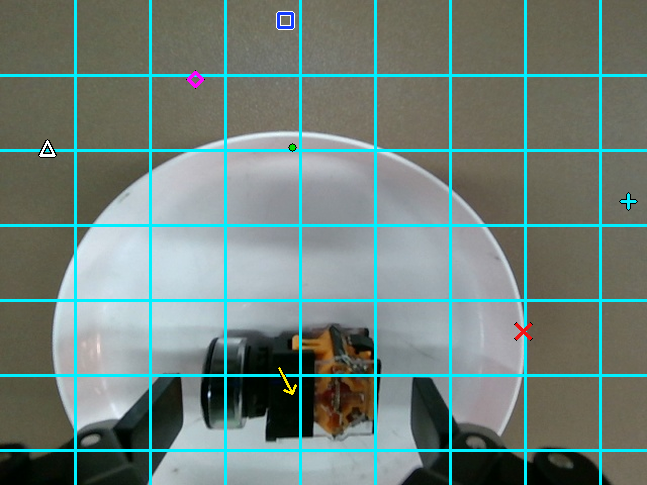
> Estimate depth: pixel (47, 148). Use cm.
Approximately 14.9 centimeters
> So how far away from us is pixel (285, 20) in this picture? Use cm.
Approximately 14.2 centimeters
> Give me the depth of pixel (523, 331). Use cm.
Approximately 15.1 centimeters
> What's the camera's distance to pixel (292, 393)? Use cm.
Approximately 14.5 centimeters
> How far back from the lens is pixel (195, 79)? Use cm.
Approximately 14.5 centimeters
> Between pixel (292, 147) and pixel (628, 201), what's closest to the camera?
Pixel (292, 147)
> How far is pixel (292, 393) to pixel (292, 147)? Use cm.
Approximately 9.0 centimeters
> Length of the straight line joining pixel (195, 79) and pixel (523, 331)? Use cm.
Approximately 15.8 centimeters
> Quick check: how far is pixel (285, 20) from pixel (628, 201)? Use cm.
Approximately 15.7 centimeters
